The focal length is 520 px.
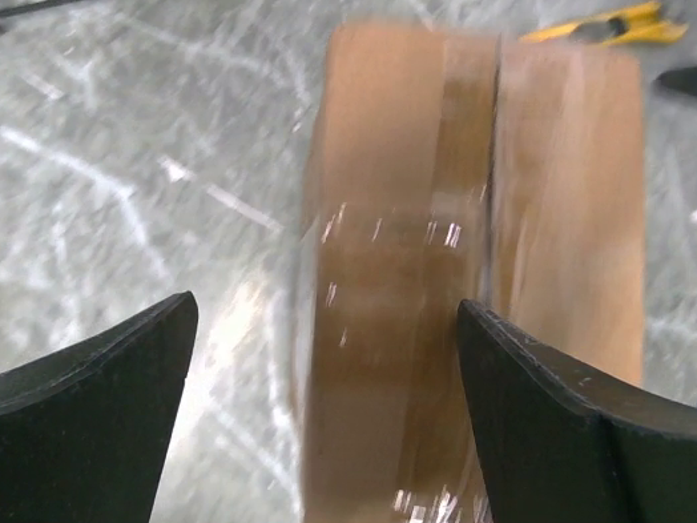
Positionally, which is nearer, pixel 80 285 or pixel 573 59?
pixel 573 59

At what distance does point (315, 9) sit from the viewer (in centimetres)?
37.0

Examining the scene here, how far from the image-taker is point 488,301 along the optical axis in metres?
0.154

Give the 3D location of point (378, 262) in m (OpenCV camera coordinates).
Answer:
(0.009, 0.000, 0.152)

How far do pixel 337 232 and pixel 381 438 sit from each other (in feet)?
0.199

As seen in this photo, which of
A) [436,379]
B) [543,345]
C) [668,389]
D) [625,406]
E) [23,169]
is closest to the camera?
[625,406]

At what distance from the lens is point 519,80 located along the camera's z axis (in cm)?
15.9

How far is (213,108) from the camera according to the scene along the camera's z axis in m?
0.365

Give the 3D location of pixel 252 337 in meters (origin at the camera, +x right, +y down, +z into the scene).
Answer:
(-0.068, 0.053, 0.366)

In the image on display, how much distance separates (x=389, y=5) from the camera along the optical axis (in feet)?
1.224

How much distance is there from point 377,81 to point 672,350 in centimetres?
34.9

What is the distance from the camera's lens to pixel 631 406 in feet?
0.252

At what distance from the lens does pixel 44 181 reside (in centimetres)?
35.7

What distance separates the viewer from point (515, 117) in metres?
0.158

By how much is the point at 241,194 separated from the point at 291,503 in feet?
0.721

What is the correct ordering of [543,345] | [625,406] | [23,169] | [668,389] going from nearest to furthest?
1. [625,406]
2. [543,345]
3. [23,169]
4. [668,389]

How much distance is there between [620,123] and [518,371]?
0.343ft

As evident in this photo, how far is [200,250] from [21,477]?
300 millimetres

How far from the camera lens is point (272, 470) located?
0.367 metres

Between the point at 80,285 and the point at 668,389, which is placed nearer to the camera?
the point at 80,285

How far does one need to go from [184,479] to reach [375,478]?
0.260m

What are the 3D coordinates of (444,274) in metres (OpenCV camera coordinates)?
(0.028, 0.004, 0.153)
